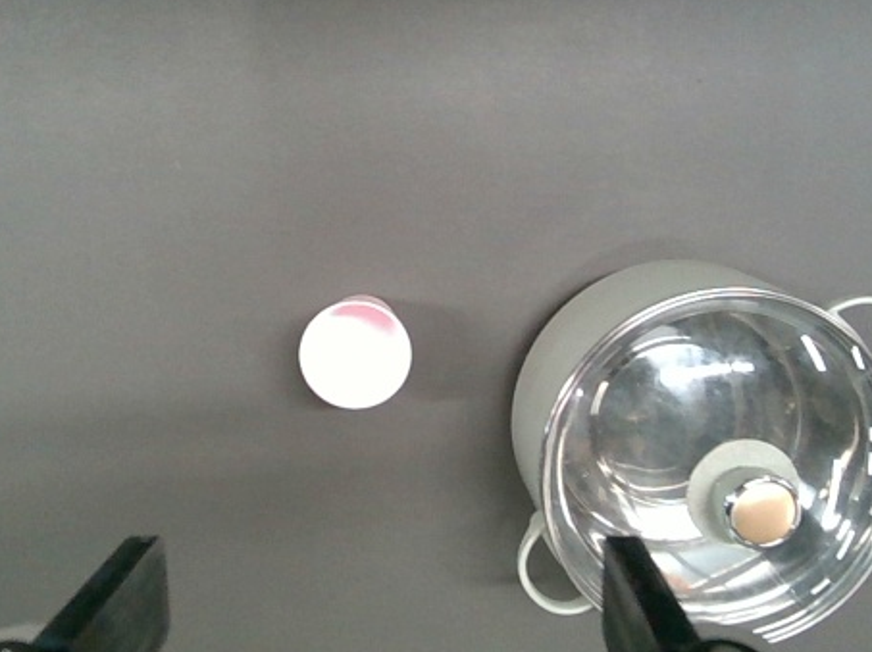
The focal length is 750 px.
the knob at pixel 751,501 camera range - 42 cm
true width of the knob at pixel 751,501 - 4 cm
